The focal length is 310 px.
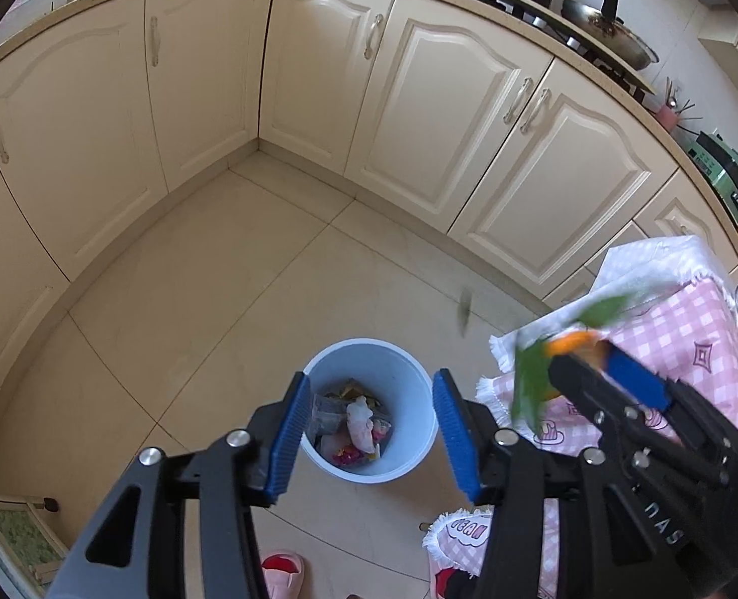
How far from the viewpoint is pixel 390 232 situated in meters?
1.049

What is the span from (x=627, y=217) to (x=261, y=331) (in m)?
1.032

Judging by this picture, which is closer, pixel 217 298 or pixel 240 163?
pixel 217 298

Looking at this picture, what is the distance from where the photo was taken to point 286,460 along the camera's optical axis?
0.079 meters

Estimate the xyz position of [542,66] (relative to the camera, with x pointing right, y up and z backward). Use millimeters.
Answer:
(392, 528, -466)

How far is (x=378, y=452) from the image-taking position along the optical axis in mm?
614

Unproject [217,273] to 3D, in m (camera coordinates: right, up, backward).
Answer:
(-0.436, 0.074, -0.816)

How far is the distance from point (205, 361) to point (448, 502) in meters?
0.704

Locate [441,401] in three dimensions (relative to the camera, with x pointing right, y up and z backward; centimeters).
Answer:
(2.7, -3.8, -11.0)

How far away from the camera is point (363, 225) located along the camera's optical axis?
1.039 m

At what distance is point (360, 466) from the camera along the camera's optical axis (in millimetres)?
588

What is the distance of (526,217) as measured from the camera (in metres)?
0.790

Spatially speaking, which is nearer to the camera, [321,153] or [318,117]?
[318,117]

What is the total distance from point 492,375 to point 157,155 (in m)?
1.203

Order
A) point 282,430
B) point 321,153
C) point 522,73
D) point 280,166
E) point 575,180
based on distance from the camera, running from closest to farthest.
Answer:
point 282,430 < point 522,73 < point 575,180 < point 321,153 < point 280,166

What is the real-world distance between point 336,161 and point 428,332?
0.645 metres

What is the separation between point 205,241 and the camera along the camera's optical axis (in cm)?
85.6

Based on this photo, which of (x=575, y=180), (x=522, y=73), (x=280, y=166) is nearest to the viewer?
(x=522, y=73)

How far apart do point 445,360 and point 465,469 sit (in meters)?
0.817

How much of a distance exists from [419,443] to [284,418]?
476mm

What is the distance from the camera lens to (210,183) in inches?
38.54

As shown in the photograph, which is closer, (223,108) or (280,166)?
(223,108)

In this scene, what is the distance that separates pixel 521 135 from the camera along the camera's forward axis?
0.629 metres
